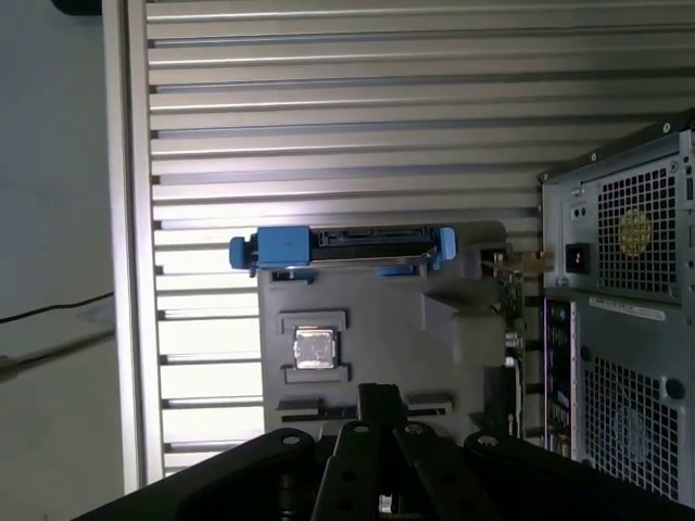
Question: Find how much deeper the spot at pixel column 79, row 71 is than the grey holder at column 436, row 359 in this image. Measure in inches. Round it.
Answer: 31 inches.

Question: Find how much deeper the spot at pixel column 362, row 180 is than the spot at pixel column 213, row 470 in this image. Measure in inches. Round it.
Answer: 11 inches.

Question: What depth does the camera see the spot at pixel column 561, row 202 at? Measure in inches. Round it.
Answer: 14 inches.

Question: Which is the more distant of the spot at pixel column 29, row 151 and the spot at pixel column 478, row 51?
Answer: The spot at pixel column 29, row 151.

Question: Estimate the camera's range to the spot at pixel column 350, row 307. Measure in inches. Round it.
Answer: 15 inches.

